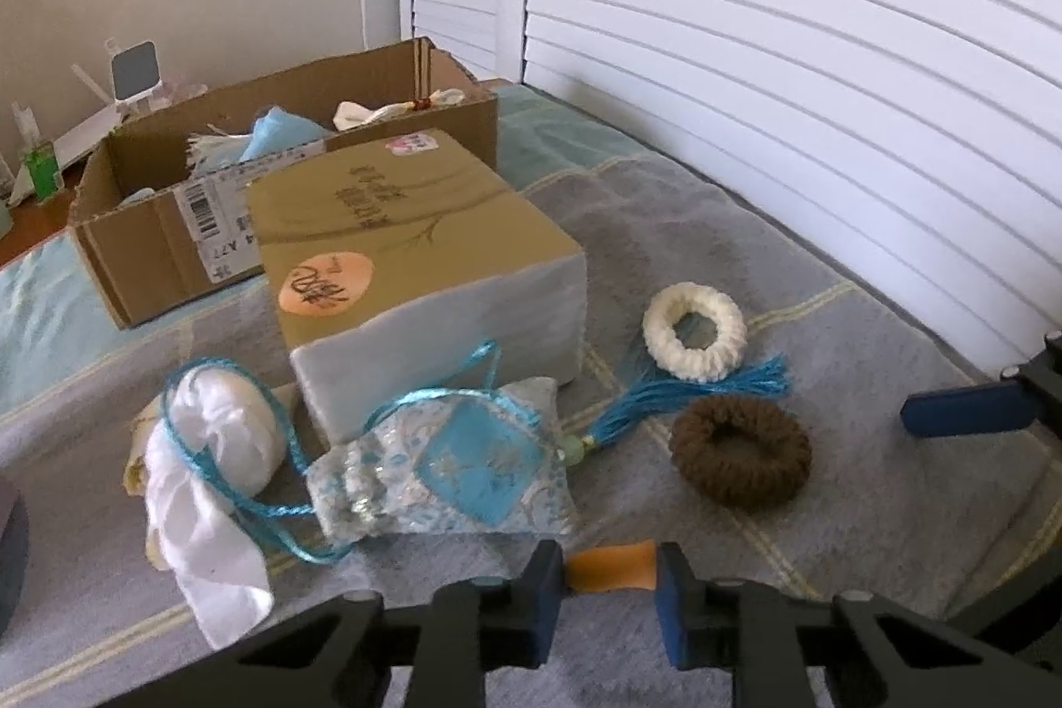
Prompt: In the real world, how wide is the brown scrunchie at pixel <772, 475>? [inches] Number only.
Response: 2

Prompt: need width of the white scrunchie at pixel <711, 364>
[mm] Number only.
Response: 41

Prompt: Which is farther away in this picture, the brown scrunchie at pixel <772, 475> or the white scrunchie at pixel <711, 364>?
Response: white scrunchie

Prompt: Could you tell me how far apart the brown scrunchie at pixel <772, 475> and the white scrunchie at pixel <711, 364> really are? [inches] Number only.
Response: 2

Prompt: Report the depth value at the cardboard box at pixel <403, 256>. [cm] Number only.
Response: 17

